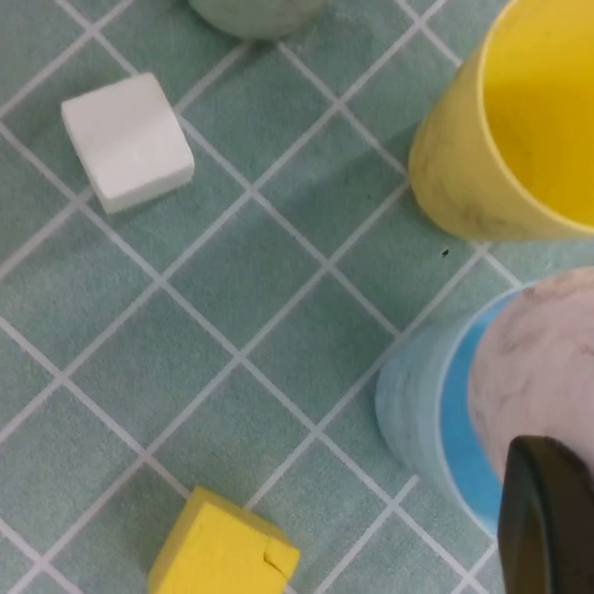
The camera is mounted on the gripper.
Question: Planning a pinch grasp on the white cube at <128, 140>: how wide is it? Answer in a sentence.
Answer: The span of the white cube at <128, 140> from edge to edge is 3.5 cm.

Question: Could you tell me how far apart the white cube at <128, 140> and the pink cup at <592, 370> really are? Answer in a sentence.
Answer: The distance separating the white cube at <128, 140> and the pink cup at <592, 370> is roughly 18.7 cm.

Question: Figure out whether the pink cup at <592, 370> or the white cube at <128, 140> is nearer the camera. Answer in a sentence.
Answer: Out of the white cube at <128, 140> and the pink cup at <592, 370>, closest to the camera is the pink cup.

